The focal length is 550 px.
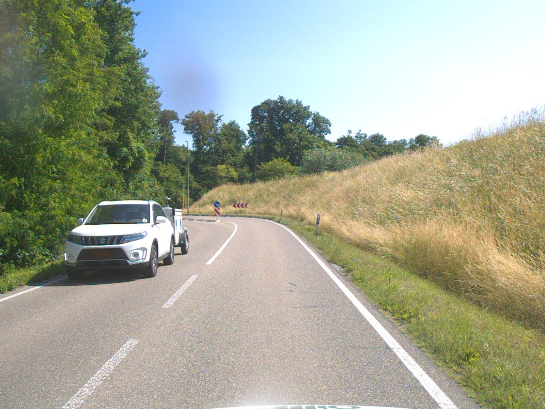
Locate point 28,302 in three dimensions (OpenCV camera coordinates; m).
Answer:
(-3.88, 1.49, 8.86)

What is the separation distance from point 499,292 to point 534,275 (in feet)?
2.01

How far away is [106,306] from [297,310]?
2.85 meters

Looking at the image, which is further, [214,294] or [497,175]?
[497,175]

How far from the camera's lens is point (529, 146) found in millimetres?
17594

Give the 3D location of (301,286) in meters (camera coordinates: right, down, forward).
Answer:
(0.53, 1.42, 10.02)

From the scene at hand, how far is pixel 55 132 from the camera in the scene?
19.3 m

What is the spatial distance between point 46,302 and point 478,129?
67.9ft

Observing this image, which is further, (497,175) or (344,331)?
(497,175)

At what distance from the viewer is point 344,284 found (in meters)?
10.2

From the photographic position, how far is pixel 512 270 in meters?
8.08

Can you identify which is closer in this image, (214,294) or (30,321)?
(30,321)

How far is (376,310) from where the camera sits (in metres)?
7.76

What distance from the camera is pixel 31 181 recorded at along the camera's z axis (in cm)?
1858

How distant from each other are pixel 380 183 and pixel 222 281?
2307 centimetres

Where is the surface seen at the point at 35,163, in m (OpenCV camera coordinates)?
(-6.74, -1.13, 15.87)

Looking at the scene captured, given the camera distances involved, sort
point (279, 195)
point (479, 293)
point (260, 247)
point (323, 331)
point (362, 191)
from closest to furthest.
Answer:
point (323, 331)
point (479, 293)
point (260, 247)
point (362, 191)
point (279, 195)

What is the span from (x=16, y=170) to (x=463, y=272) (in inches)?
554

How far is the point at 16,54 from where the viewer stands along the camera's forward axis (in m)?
12.7

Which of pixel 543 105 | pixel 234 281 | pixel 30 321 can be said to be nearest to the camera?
pixel 30 321

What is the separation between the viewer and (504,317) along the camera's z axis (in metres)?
7.12

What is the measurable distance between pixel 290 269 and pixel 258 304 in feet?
14.5

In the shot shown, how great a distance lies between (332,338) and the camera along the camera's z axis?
20.1ft
